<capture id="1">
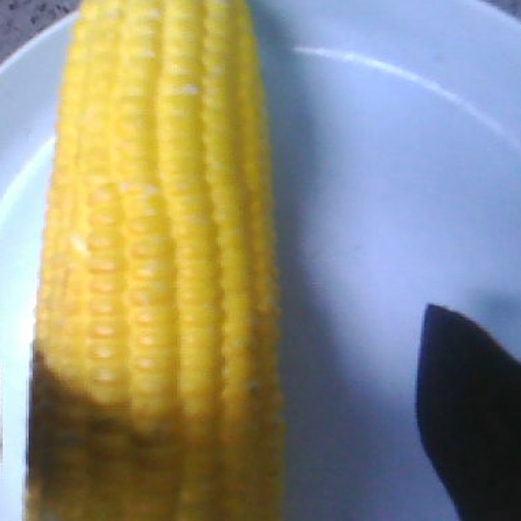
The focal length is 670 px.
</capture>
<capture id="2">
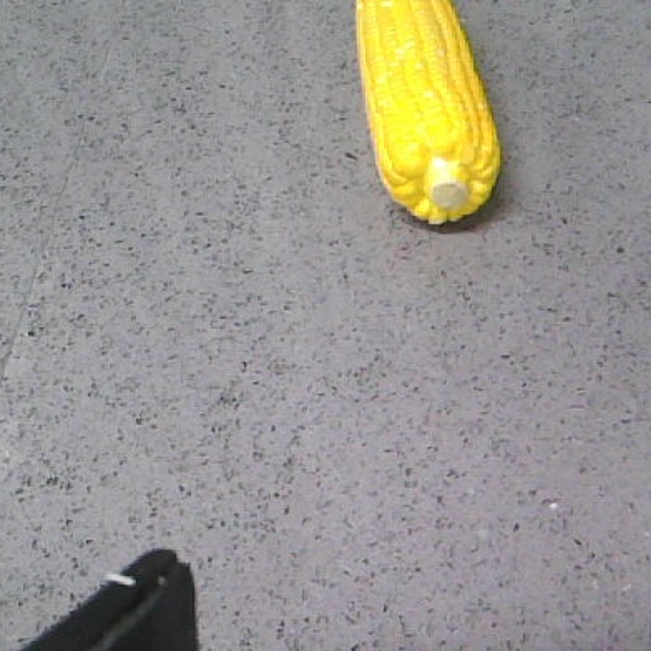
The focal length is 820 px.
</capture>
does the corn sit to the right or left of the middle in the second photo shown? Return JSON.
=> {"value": "right"}
